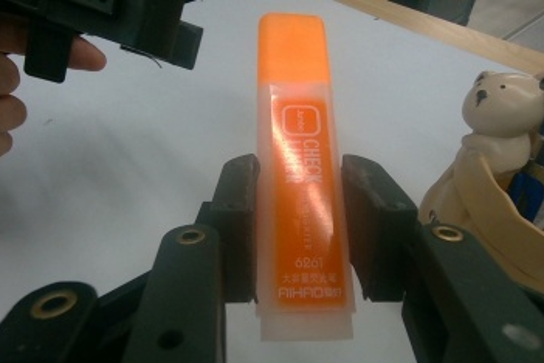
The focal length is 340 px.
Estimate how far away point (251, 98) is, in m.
0.30
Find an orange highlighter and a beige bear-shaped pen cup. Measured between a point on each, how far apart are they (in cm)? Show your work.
Orange highlighter: pixel (298, 146), depth ~ 9.2 cm
Beige bear-shaped pen cup: pixel (502, 225), depth ~ 11.8 cm
Difference in the image plane ~ 7.8 cm
Depth difference = 11.8 - 9.2 = 2.6 cm
Total distance = sqrt(difference in the image plane**2 + depth difference**2) = sqrt(7.8**2 + 2.6**2) = 8.2 cm
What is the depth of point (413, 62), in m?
0.33
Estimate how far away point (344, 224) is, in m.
0.09
